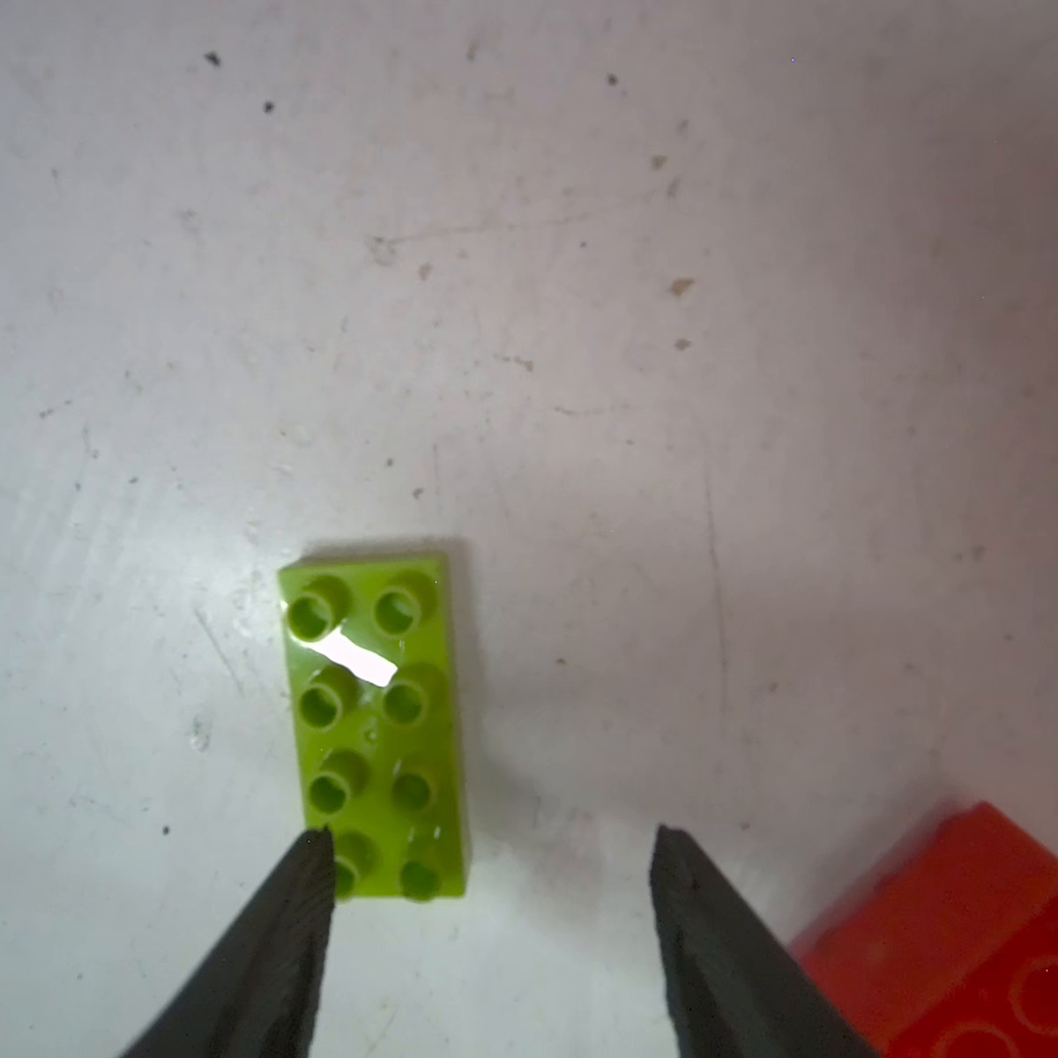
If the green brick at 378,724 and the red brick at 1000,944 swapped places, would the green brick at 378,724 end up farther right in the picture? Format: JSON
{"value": "yes"}
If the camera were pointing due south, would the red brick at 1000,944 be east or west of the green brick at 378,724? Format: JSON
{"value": "west"}
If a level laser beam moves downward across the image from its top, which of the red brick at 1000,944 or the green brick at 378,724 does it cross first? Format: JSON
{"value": "the green brick"}
